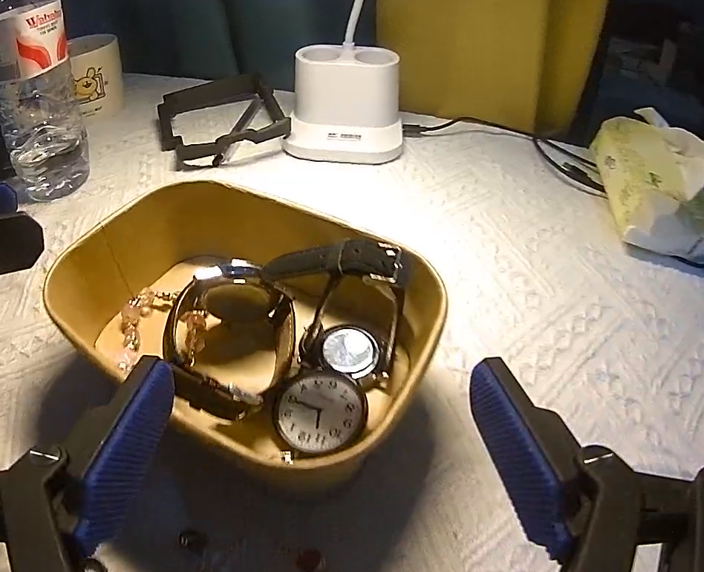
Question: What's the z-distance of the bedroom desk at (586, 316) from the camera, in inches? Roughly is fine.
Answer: Roughly 10 inches.

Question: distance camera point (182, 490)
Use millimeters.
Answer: Roughly 167 millimeters.

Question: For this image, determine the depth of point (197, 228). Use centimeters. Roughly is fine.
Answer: Roughly 25 centimeters.

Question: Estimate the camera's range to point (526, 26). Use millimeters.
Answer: Roughly 327 millimeters.

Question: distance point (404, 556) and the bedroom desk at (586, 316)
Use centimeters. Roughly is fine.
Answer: Roughly 17 centimeters.

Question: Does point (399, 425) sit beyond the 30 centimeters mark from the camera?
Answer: No.

